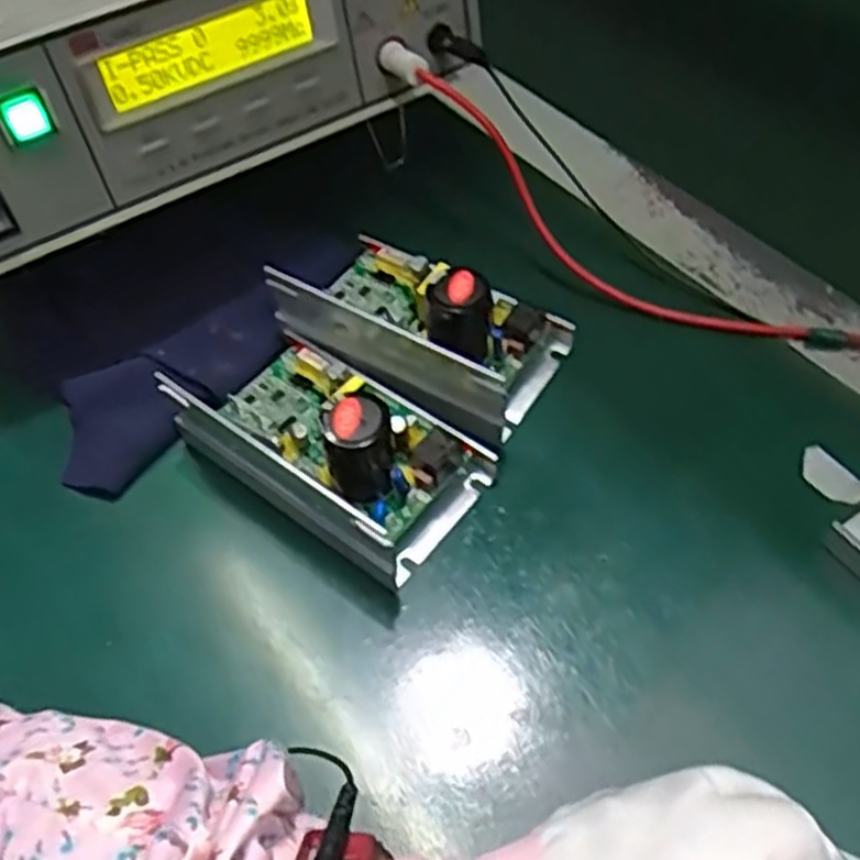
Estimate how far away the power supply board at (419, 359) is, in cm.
42.0
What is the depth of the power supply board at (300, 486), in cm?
38.3
